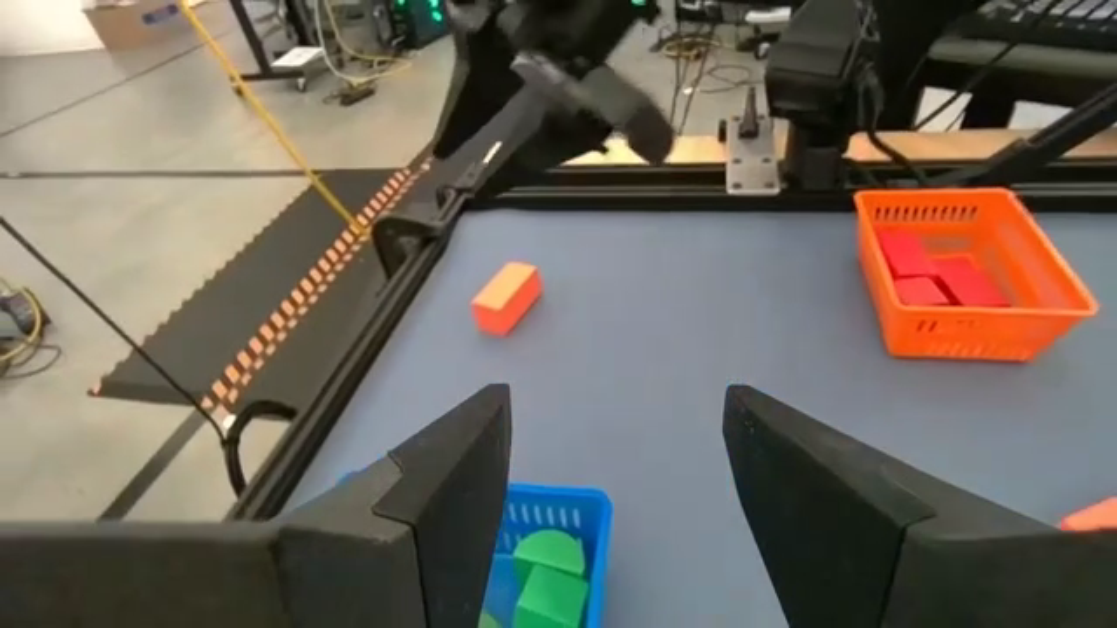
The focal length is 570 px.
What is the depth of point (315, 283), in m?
2.136
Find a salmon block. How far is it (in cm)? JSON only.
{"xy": [507, 299], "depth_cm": 46.4}
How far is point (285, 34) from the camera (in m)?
4.455
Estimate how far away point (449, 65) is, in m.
4.088
